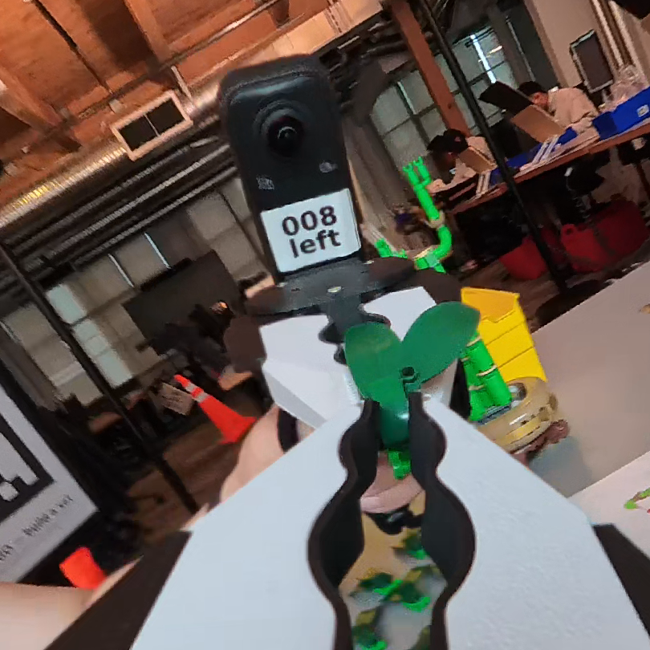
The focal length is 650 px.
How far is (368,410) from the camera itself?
12.5 cm

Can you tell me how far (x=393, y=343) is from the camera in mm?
170

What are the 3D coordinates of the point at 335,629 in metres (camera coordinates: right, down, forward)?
(0.001, 0.037, 0.073)

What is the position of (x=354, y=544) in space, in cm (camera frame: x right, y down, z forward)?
(0.5, 3.8, 10.5)

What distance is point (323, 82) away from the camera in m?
0.27

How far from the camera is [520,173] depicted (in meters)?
3.80

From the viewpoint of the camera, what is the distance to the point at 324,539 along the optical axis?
3.65 inches

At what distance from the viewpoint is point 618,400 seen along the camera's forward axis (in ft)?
1.67

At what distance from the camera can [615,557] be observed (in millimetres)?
80

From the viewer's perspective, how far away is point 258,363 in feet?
0.71

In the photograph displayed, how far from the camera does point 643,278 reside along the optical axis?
793 millimetres
